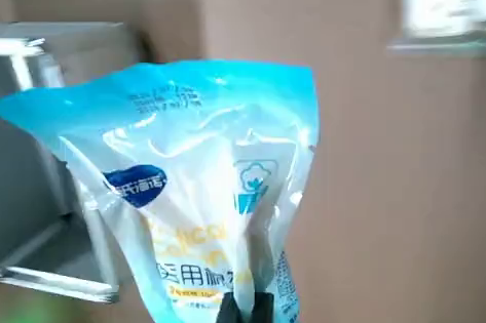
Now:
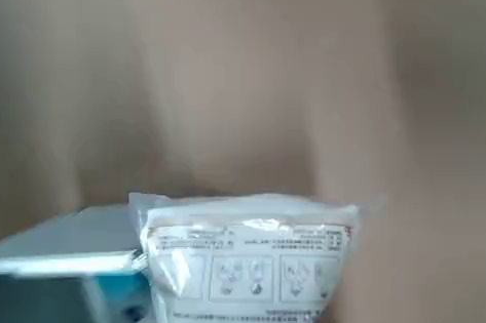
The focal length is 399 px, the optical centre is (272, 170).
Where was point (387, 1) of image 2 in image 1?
out of view
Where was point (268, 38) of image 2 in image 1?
out of view
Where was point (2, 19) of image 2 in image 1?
out of view
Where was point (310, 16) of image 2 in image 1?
out of view
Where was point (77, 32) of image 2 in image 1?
out of view
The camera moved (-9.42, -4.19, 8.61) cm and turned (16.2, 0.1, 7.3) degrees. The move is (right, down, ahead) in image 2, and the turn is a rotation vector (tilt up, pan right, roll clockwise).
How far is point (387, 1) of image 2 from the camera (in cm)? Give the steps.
In image 1: out of view, so can't triangulate
Depth ≈ 25.3 cm
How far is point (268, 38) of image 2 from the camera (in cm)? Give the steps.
In image 1: out of view, so can't triangulate
Depth ≈ 27.4 cm
